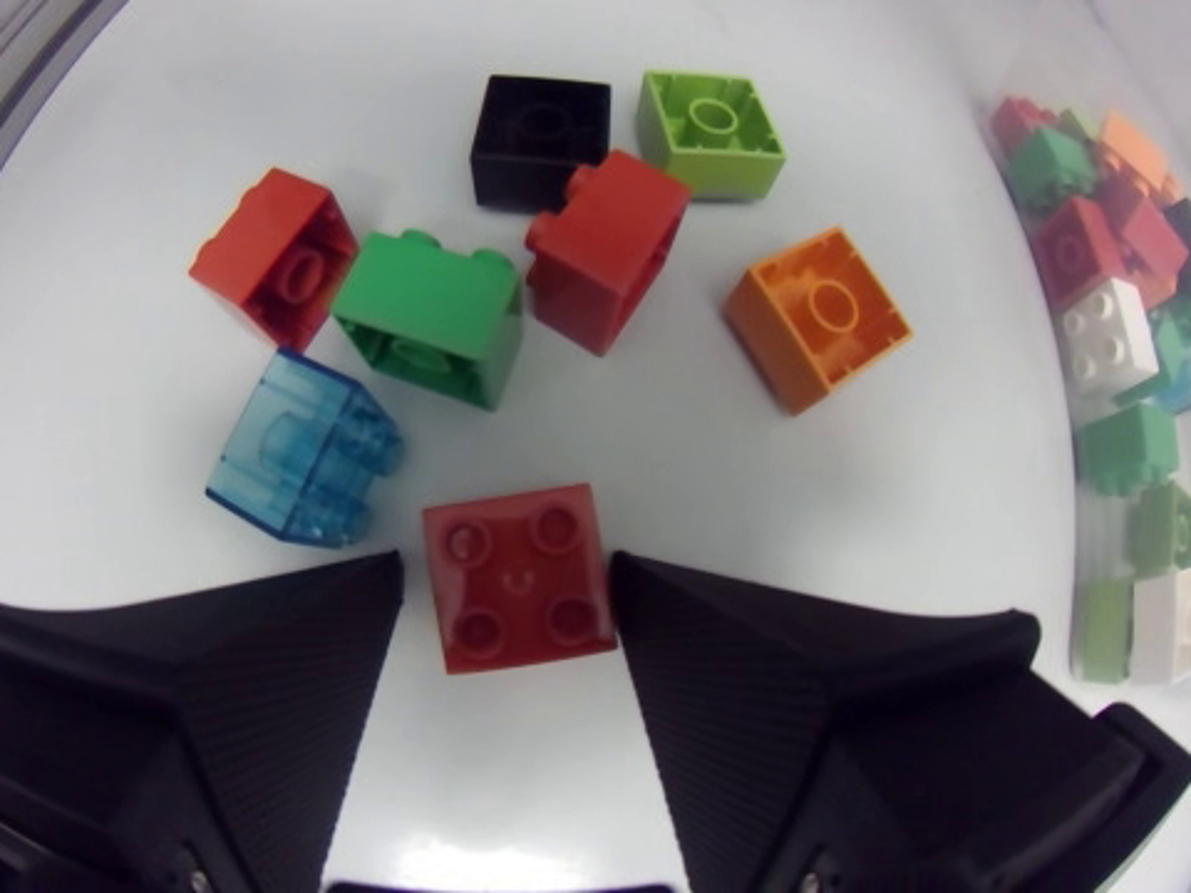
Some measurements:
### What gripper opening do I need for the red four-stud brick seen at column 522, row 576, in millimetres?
31 mm

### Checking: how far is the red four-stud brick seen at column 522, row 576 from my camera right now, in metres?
0.099 m

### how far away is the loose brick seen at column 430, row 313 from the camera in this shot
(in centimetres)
9.8 cm

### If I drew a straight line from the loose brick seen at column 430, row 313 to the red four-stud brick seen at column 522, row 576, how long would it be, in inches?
2.0 in

